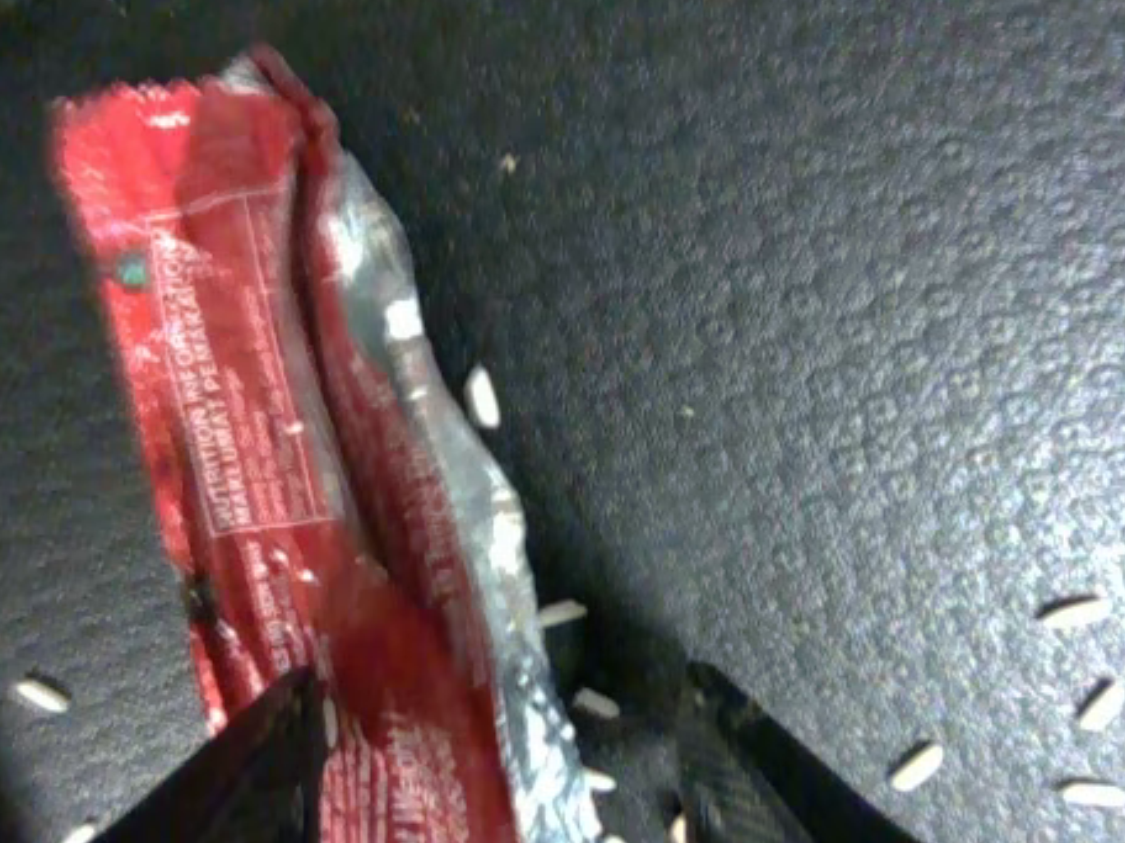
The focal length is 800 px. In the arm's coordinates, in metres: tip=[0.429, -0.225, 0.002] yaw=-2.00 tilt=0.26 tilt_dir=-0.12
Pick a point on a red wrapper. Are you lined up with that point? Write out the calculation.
Red wrapper: pixel (272, 400)
Going straight down, the gripper lands at: (500, 707)
Offset right in the picture ≈ -0.024 m
Offset up in the picture ≈ 0.038 m
Picture right, in the arm's axes = (cos(yaw), sin(yaw)) = (cos(-2.00), sin(-2.00)) = (-0.416, -0.909)
Picture up, in the arm's axes = (-sin(yaw), cos(yaw)) = (0.909, -0.416)
Move = offset right × picture right + offset up × picture up = -0.024 × (-0.416, -0.909) + 0.038 × (0.909, -0.416) = (0.045, 0.006) m
Target = tip + move = (0.429, -0.225) + (0.045, 0.006) = (0.474, -0.219) m
Distance to move = √(0.045² + 0.006²) = 0.045 m
Lined up (within 0.02 m)? 0.045 ≥ 0.02, so no
